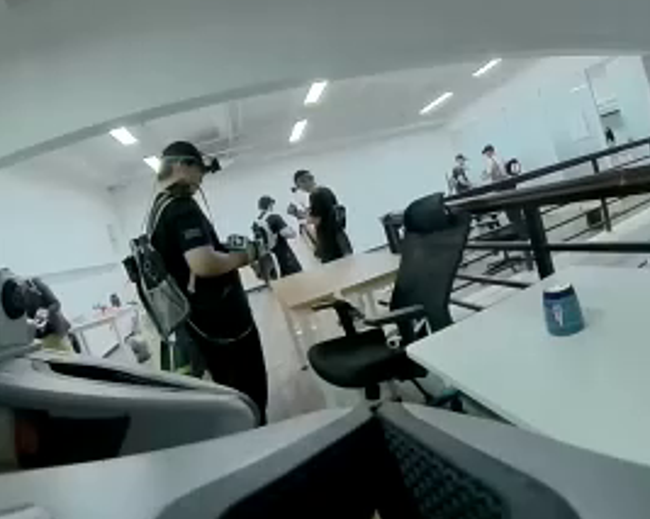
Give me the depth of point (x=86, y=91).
7.3 feet
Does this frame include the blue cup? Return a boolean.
true
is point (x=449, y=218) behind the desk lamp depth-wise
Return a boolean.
No desk lamp in view, so I can't say.
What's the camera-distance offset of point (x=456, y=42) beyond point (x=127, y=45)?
1.5 feet
